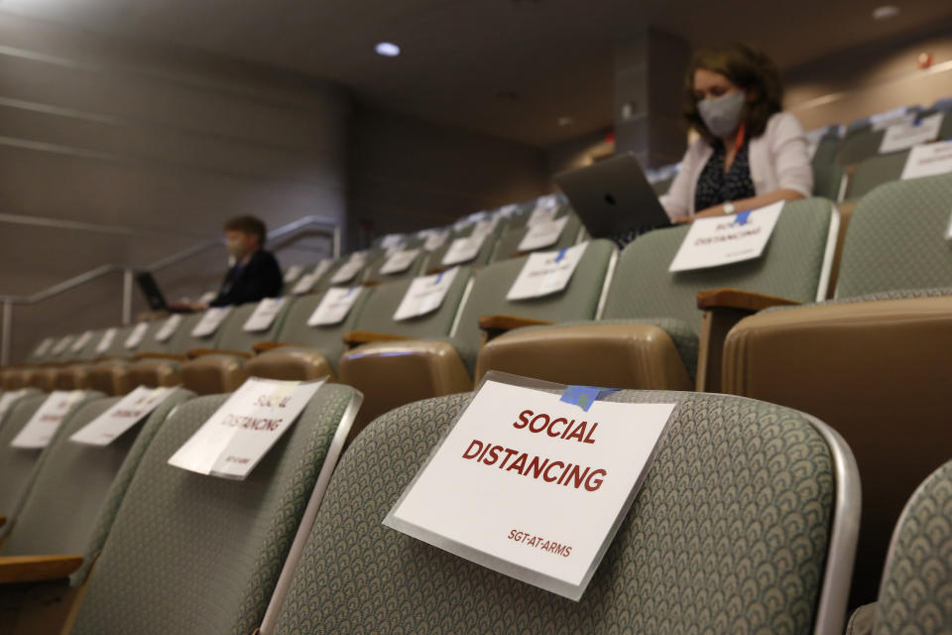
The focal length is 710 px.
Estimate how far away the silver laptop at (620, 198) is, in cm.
179.2
